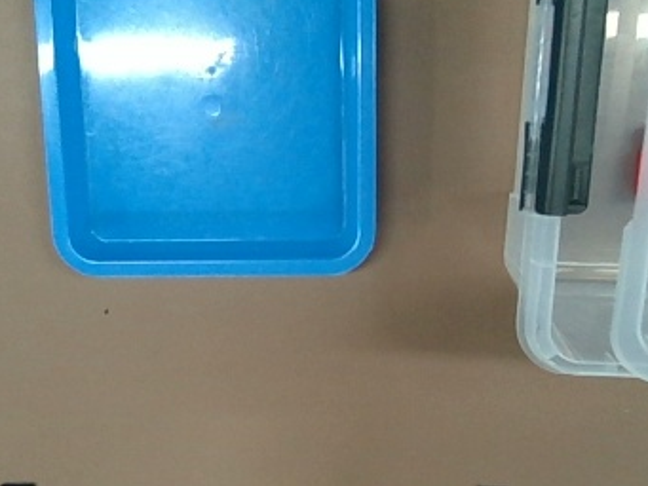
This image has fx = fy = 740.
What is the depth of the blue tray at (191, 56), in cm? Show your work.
True size ~ 26.2 cm
Edge pixels: (38, 56), (373, 56)
Size in the image = 373 - 38 = 335 px
Depth = focal length * true size / size in the image = 740 * 26.2 / 335 = 57.9 cm
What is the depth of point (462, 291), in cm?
63.2
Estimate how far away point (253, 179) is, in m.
0.618
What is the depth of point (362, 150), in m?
0.581
